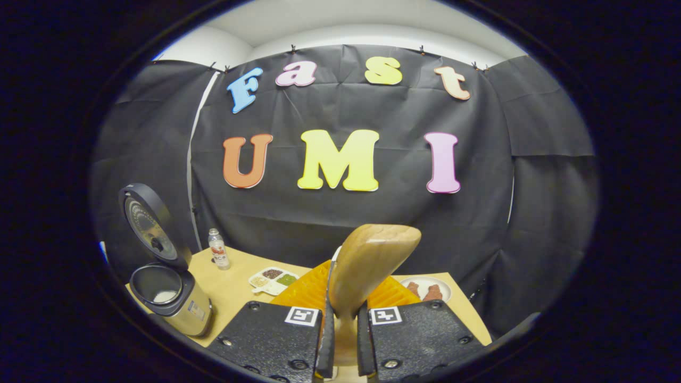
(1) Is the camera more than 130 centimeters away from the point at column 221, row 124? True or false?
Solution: false
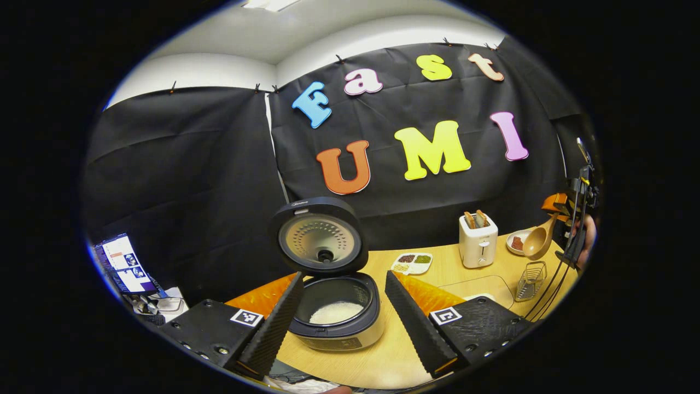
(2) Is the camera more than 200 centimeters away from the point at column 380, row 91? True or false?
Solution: false
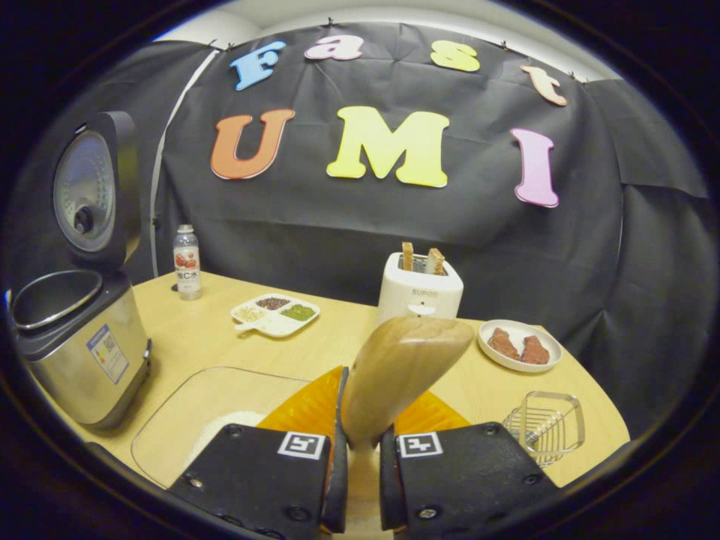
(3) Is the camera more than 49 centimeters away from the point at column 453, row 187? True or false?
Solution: true
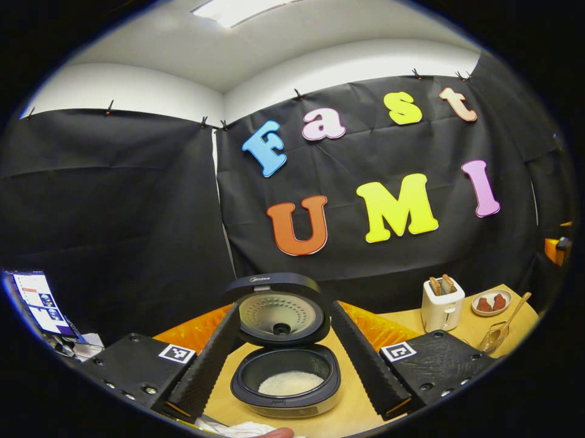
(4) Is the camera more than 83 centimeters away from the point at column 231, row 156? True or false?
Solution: true
